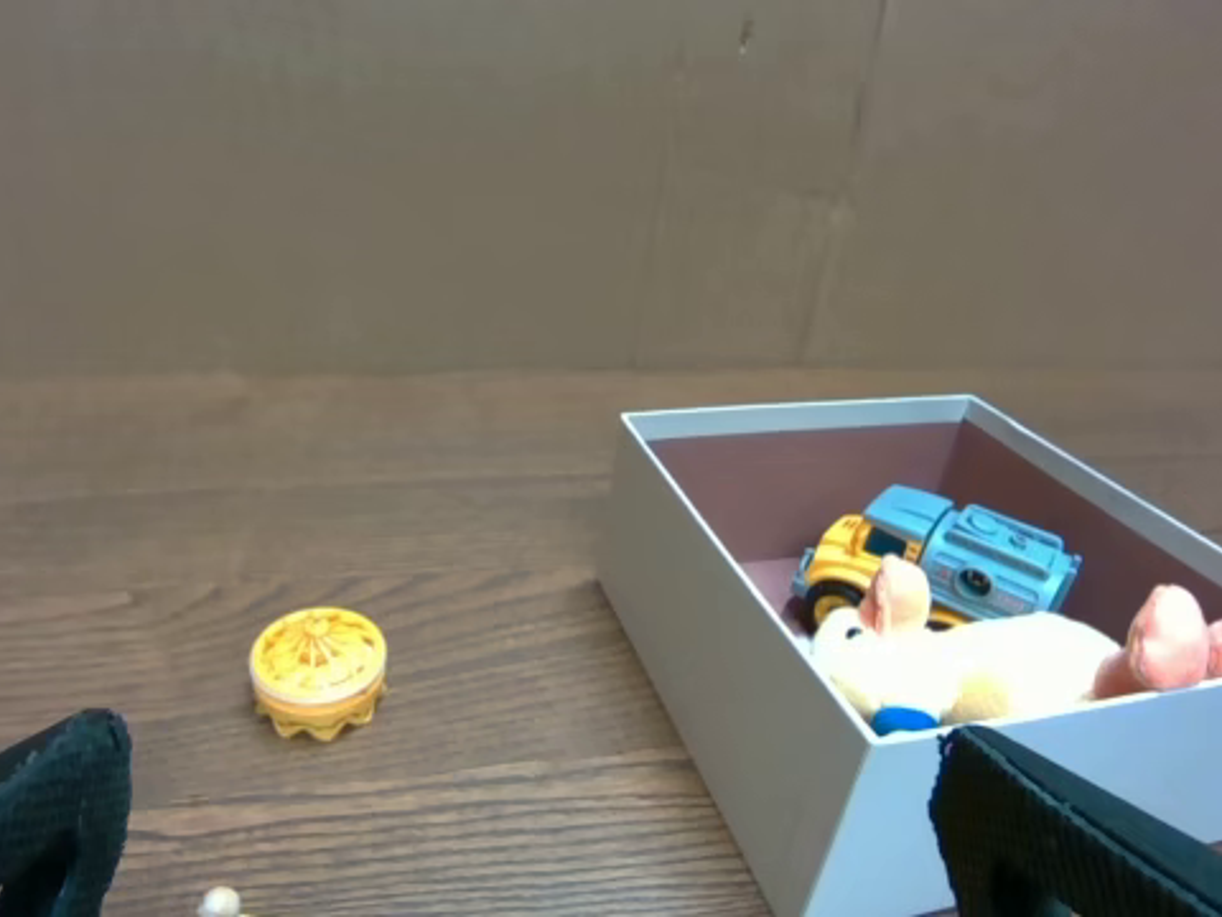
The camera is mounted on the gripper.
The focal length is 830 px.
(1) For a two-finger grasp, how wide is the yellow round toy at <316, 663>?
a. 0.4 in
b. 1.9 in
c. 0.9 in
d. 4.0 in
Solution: b. 1.9 in
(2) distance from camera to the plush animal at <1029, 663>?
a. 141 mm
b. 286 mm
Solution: b. 286 mm
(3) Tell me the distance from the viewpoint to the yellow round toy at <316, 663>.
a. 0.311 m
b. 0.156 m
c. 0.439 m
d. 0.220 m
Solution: a. 0.311 m
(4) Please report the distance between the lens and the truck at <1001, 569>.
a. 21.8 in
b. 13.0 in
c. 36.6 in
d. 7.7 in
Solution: b. 13.0 in
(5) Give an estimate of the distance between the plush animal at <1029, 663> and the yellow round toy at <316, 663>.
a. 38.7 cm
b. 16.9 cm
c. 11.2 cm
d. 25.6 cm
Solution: d. 25.6 cm
